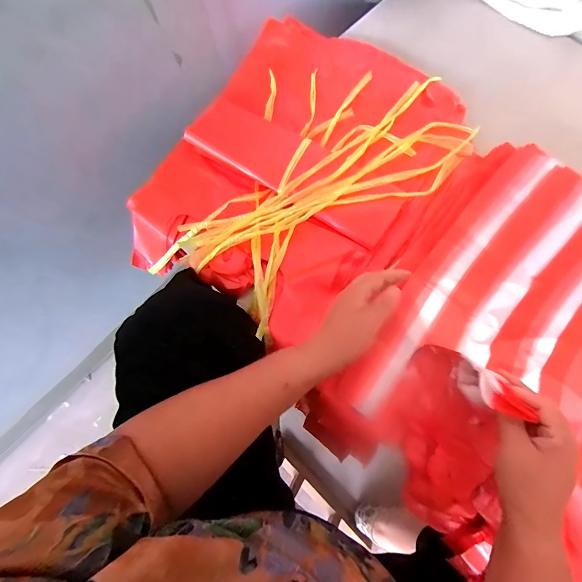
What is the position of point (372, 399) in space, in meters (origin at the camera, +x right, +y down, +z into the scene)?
(0.108, 0.144, 0.427)

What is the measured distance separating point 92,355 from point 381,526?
857 millimetres

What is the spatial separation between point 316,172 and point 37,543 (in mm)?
501

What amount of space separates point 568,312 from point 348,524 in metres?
0.664

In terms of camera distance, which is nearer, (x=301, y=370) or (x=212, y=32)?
(x=301, y=370)

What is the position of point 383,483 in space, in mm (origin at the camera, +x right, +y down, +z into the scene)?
(219, 457, 765)

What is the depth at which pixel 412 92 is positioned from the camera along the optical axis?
532mm

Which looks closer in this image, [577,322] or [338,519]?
[577,322]

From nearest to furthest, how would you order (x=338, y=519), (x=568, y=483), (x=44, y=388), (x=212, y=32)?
1. (x=568, y=483)
2. (x=212, y=32)
3. (x=338, y=519)
4. (x=44, y=388)

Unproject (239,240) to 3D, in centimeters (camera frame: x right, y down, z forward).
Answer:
(-7.7, -7.5, 48.1)

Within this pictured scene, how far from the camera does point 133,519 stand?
27.3 cm

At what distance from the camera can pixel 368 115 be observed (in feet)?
1.791

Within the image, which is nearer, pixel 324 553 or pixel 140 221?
pixel 324 553

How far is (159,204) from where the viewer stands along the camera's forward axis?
511 mm

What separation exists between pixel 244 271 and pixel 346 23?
579 millimetres

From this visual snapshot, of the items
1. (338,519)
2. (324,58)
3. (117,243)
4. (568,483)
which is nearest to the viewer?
(568,483)

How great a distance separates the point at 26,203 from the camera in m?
0.598

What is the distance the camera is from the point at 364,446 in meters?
0.426

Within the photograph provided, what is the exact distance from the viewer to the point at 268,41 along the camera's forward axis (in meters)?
0.571

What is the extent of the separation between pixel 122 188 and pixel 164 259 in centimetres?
35.3

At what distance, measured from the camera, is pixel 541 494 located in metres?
0.304

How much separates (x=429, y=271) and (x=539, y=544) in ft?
1.018

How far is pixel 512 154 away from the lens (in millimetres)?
479
